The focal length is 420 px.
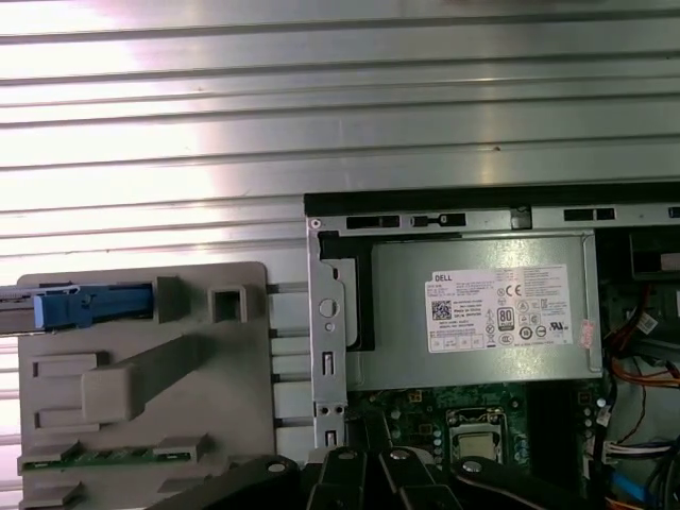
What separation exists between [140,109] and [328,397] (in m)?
0.320

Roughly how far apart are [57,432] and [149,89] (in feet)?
1.021

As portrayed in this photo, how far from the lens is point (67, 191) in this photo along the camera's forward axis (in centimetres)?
37.4

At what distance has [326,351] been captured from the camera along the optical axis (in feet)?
0.667

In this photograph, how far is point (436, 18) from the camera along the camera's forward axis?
387mm

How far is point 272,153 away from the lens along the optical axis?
1.244 feet

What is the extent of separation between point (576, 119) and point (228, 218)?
33.3 centimetres

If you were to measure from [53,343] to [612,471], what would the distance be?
47.9 centimetres

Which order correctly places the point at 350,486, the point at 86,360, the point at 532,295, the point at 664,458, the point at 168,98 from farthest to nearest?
the point at 168,98
the point at 86,360
the point at 664,458
the point at 532,295
the point at 350,486

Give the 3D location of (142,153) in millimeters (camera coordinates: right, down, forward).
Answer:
(-178, -96, 376)

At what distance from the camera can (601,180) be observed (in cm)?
38.6

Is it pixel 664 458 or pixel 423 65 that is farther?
pixel 423 65

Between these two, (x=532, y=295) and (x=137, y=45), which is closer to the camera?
(x=532, y=295)

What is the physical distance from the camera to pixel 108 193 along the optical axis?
1.230 ft

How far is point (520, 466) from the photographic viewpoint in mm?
356

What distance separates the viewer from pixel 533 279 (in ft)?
0.727

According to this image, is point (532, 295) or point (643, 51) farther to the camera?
point (643, 51)

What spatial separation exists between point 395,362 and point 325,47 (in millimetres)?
301

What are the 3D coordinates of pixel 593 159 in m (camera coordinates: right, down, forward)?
(0.235, -0.093, 0.386)

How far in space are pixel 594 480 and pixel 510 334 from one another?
0.228 metres

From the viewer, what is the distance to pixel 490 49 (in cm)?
38.7

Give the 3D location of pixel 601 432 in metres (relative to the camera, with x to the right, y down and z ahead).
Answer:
(0.214, 0.141, 0.340)

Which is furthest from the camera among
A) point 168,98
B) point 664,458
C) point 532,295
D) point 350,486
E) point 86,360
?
point 168,98
